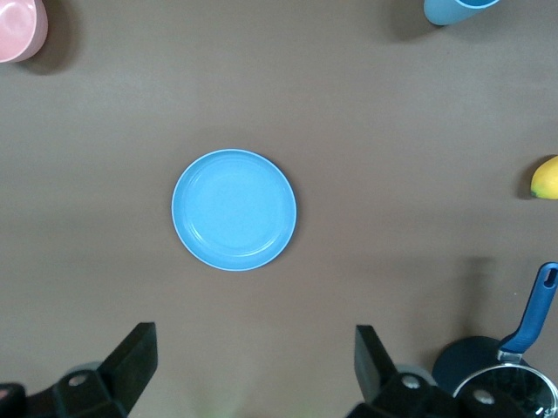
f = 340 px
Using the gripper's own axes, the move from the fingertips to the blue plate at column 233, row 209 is 6 cm to the left, 2 cm up and 40 cm forward.
